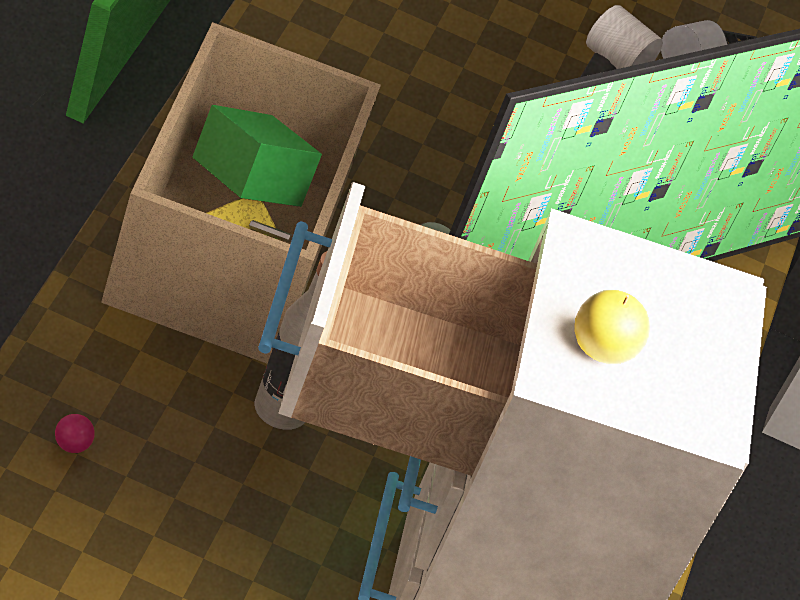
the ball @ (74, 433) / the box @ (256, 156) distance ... 37 centimetres
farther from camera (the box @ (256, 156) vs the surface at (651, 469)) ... the box @ (256, 156)
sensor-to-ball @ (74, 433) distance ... 245 centimetres
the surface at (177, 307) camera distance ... 260 centimetres
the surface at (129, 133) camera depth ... 399 centimetres
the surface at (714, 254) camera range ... 273 centimetres
